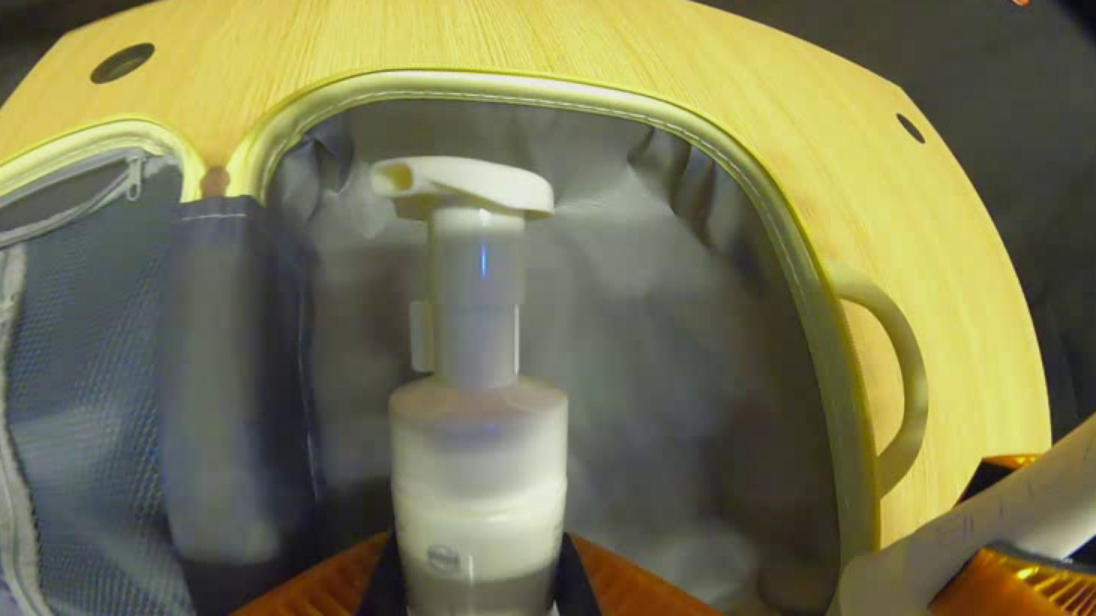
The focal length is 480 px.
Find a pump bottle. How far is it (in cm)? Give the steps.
Position in the image: (473, 475)
Endpoints: (390, 438), (566, 426)
Size in the image = sqrt((566 - 390)^2 + (438 - 426)^2) = 176 px
Physical size: about 4.1 cm
Depth = focal length * physical size / size in the image = 480 * 4.1 / 176 = 11.2 cm
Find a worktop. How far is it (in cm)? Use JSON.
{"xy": [483, 27], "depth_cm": 30.4}
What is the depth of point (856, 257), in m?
0.29
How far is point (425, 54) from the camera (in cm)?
28.5
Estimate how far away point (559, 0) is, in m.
0.33
